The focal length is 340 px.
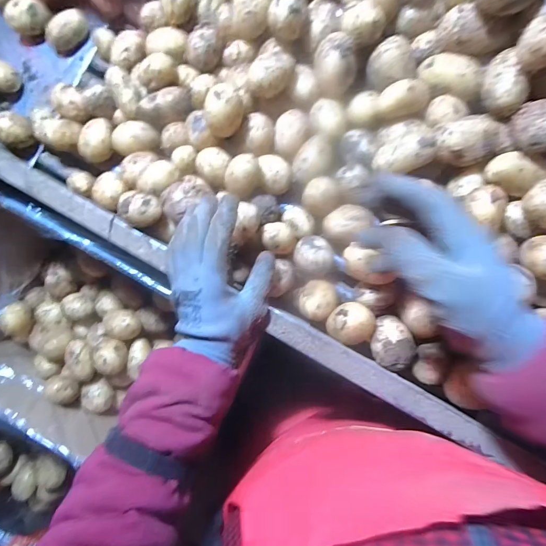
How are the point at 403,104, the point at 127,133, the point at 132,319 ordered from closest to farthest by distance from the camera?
the point at 403,104, the point at 127,133, the point at 132,319

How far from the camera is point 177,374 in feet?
0.992

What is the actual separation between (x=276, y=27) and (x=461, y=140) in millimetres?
234

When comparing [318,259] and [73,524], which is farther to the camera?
[318,259]

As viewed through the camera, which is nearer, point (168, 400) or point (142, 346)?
point (168, 400)

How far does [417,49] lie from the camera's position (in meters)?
0.410

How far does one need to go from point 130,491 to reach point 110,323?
29.4cm

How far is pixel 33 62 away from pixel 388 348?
2.044 feet

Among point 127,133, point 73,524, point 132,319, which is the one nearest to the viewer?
point 73,524

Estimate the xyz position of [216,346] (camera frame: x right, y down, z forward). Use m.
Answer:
(-0.057, 0.075, 0.337)

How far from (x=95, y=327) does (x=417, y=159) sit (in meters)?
0.517

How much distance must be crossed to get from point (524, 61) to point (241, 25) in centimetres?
30.0

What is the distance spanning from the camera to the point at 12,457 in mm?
629

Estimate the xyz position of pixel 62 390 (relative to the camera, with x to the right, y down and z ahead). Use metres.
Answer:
(-0.304, 0.171, 0.478)

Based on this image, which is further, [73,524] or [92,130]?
[92,130]

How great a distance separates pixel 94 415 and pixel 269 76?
528mm

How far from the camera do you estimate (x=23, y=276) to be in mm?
518

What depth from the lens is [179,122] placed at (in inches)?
17.05

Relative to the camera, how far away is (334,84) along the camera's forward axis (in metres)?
0.394

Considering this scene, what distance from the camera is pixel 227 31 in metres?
0.435

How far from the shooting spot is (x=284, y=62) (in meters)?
0.388

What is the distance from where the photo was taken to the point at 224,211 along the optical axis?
12.57 inches

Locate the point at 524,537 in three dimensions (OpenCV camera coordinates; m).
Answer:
(0.115, 0.121, 0.151)
